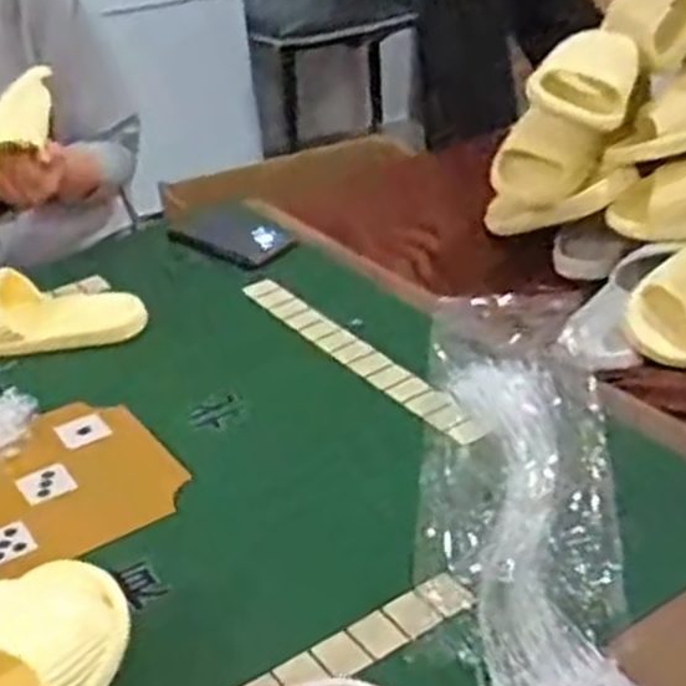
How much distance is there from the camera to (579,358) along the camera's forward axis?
94.7 cm

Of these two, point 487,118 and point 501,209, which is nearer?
point 501,209

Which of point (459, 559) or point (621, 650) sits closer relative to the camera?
point (621, 650)

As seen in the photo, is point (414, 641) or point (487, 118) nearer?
point (414, 641)

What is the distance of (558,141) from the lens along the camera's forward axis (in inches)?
43.31

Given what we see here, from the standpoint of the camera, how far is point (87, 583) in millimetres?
663

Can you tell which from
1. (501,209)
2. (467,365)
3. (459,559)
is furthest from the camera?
(501,209)

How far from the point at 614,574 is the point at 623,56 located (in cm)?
63.7

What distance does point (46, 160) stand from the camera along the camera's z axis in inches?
47.59

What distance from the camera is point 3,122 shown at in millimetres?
1206

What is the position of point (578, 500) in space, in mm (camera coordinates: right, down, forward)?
(185, 124, 763)

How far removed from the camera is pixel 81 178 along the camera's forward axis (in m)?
1.422

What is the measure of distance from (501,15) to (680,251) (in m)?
1.008

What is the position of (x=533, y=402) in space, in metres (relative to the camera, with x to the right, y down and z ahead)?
(0.173, 0.056, 0.894)

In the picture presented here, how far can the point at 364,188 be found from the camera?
67.31 inches

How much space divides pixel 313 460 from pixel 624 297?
35.8 cm

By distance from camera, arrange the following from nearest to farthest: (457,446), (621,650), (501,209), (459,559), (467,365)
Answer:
(621,650) → (459,559) → (457,446) → (467,365) → (501,209)

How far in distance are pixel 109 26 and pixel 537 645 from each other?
2519 millimetres

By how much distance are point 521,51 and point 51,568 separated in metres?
1.482

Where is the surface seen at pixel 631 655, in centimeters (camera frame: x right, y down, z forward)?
(19.7, 21.2, 64.6)

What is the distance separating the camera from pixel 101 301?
113.0cm

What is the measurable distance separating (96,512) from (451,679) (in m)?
0.362

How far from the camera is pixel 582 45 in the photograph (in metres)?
1.140
